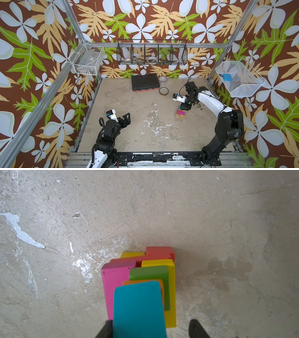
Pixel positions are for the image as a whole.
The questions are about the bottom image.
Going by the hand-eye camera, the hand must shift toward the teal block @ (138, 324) up.
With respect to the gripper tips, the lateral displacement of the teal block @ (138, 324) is 6 mm left.
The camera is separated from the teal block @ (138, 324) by 86 mm.
